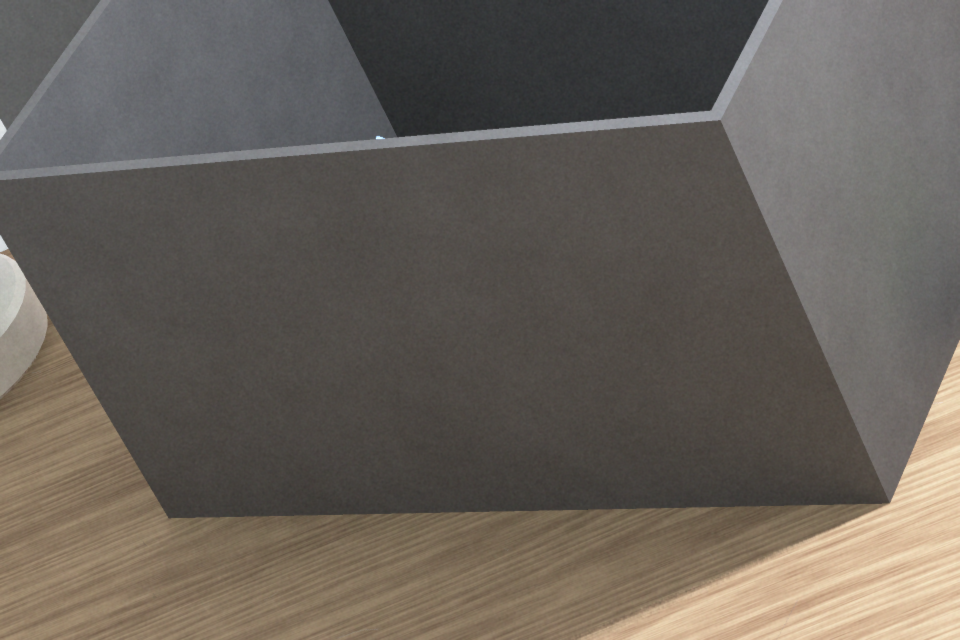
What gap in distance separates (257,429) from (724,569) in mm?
257

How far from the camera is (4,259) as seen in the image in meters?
2.033

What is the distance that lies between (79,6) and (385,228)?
1654 millimetres

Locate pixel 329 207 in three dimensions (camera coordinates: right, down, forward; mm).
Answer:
(-67, -50, 1637)

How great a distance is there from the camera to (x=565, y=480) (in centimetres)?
170.4

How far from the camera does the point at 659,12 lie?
1886mm

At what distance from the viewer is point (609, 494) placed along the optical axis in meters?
1.698

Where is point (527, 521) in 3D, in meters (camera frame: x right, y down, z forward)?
(0.022, 0.095, 1.723)

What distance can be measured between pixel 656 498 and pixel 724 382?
9.3 centimetres

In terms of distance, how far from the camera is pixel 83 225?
1710 millimetres

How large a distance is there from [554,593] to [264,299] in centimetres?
19.1

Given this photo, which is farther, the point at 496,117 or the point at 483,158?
the point at 496,117

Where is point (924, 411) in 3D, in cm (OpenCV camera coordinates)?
(20.2, 4.2, 166.5)

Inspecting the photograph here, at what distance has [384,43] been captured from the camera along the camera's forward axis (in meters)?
1.977

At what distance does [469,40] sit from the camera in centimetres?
195.1

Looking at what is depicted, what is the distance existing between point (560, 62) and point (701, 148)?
1.379 ft

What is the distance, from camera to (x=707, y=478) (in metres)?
1.665

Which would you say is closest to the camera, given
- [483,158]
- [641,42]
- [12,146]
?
[483,158]

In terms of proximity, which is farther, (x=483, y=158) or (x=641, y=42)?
(x=641, y=42)

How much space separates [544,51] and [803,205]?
392mm

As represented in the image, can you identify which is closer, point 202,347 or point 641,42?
point 202,347

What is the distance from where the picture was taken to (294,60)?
6.369ft

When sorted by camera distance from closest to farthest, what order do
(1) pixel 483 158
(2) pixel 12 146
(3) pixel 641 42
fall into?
(1) pixel 483 158 < (2) pixel 12 146 < (3) pixel 641 42
